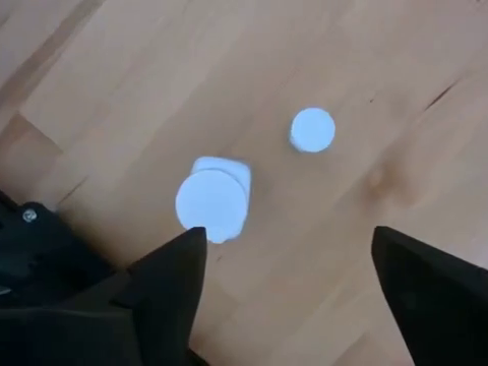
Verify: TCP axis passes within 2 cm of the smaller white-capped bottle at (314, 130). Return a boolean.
false

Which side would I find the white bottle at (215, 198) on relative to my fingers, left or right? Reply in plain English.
From what I can see, left.

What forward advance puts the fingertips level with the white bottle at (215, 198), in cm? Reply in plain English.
7.0 cm more.

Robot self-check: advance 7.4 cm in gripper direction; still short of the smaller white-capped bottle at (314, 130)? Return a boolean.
true

